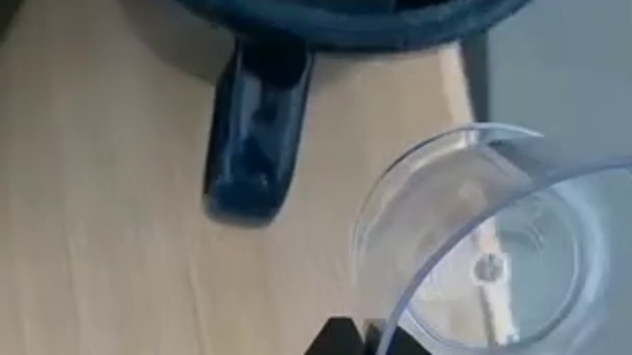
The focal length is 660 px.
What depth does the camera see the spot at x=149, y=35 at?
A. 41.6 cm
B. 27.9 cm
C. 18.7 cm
C.
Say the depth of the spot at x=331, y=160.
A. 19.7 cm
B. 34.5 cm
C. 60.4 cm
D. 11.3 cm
A.
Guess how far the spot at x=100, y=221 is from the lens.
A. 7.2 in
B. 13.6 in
A.
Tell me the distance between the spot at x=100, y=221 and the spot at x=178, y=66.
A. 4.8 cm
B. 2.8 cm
A.
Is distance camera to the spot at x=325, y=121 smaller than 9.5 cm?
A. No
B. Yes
A.
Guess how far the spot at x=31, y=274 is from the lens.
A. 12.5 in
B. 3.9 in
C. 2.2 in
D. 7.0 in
D.
